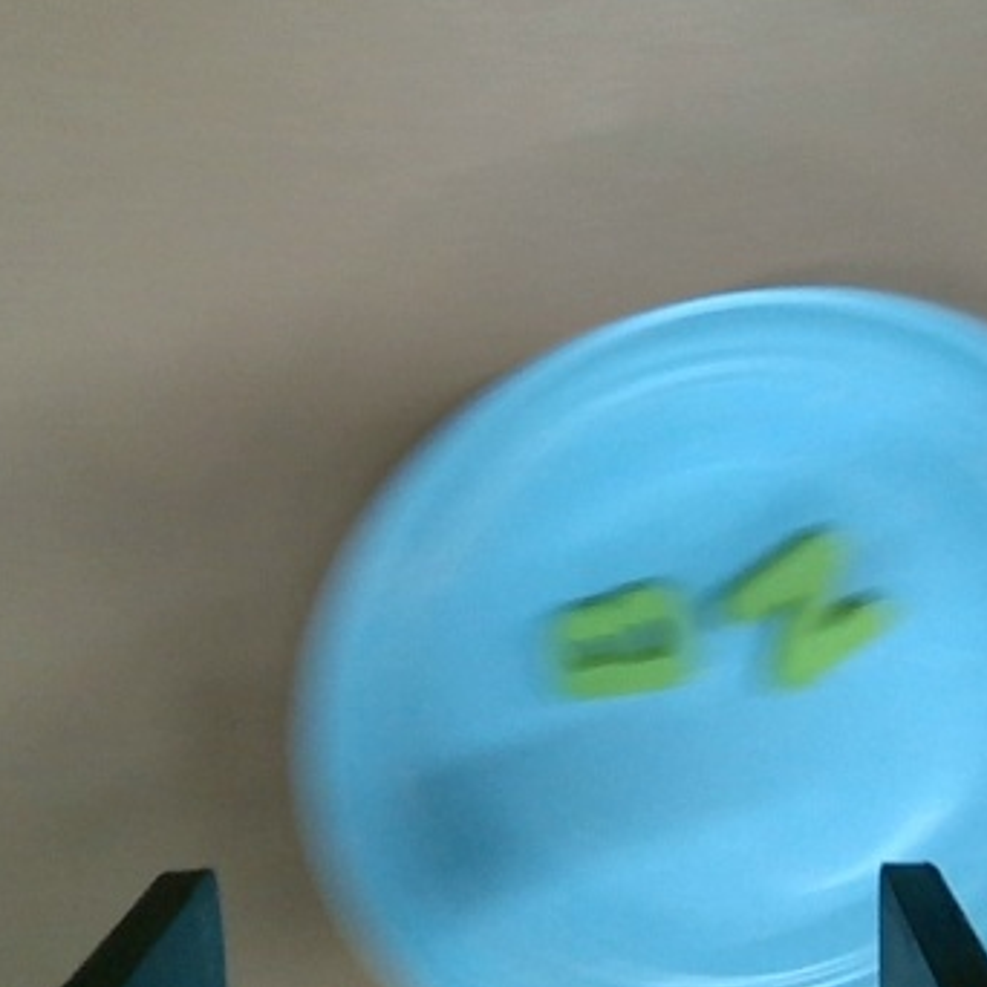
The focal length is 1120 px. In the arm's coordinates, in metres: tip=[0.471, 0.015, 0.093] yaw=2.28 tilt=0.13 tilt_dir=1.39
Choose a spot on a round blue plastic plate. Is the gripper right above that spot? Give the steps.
Round blue plastic plate: pixel (601, 835)
Where the gripper would land: (538, 656)
Offset right in the picture ≈ 0.014 m
Offset up in the picture ≈ -0.046 m
Picture right, in the arm's axes = (cos(yaw), sin(yaw)) = (cos(2.28), sin(2.28)) = (-0.651, 0.759)
Picture up, in the arm's axes = (-sin(yaw), cos(yaw)) = (-0.759, -0.651)
Move = offset right × picture right + offset up × picture up = 0.014 × (-0.651, 0.759) + (-0.046) × (-0.759, -0.651) = (0.026, 0.041) m
New position = tip + move = (0.471, 0.015) + (0.026, 0.041) = (0.497, 0.056) m
Distance to move = √(0.026² + 0.041²) = 0.049 m
Lined up (within 0.02 m)? 0.049 ≥ 0.02, so no
